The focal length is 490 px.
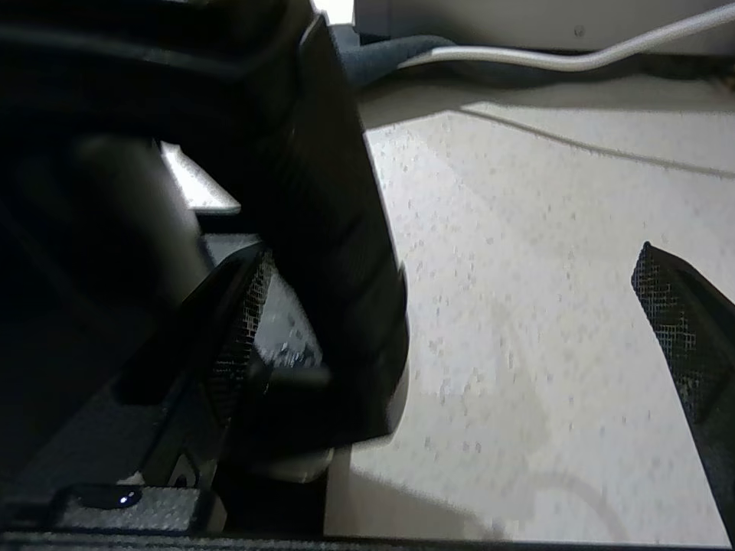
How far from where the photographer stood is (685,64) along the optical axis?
429 millimetres

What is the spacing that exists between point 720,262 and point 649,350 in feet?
0.316

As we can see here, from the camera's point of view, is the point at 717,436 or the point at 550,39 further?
the point at 550,39

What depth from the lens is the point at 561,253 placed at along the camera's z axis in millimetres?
292

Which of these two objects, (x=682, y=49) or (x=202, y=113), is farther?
(x=682, y=49)

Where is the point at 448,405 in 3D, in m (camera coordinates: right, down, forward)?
(0.038, 0.061, 0.228)

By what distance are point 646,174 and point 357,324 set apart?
0.321 m

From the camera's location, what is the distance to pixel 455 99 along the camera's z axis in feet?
1.318

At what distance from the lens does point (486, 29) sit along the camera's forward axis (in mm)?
401

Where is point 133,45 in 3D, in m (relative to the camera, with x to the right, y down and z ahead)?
(-0.031, -0.031, 0.070)

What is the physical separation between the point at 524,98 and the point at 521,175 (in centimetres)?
10.8

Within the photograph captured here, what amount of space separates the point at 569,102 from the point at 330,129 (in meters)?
0.382

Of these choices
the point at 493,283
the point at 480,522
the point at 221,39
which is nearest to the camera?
the point at 221,39

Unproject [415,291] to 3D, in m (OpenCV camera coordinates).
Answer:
(0.027, 0.009, 0.273)

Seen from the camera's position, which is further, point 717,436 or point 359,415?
point 359,415

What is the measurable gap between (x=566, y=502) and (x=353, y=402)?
0.121m

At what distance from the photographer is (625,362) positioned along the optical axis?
0.241 m

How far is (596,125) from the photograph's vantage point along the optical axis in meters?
0.383

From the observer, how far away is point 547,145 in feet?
1.195

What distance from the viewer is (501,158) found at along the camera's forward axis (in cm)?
35.1

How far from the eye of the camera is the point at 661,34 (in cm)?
30.2

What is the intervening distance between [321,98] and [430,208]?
233 millimetres

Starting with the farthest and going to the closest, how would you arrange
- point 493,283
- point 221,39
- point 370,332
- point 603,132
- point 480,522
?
point 603,132 → point 493,283 → point 480,522 → point 370,332 → point 221,39
